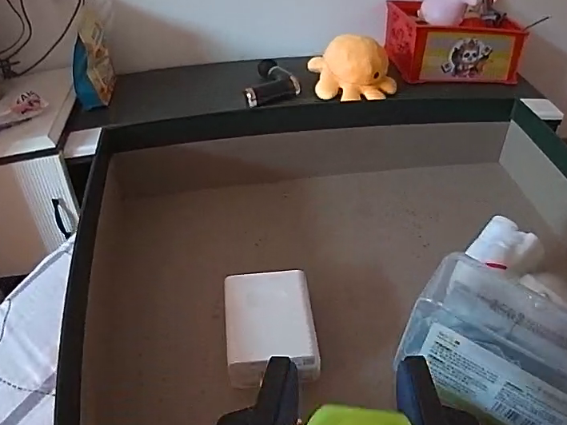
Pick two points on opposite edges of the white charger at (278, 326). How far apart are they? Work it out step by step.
Real size ~ 3.8 cm
Edges: (226, 333), (313, 322)
Apparent size = sqrt((313 - 226)**2 + (333 - 322)**2) = 88 px
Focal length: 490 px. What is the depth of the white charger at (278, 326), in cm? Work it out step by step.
Depth = focal length * real size / apparent size = 490 * 3.8 / 88 = 21.2 cm
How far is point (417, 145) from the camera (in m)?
0.330
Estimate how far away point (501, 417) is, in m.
0.183
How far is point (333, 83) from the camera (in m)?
1.056
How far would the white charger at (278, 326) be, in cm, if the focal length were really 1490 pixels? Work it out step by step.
Depth = focal length * real size / apparent size = 1490 * 3.8 / 88 = 64.3 cm
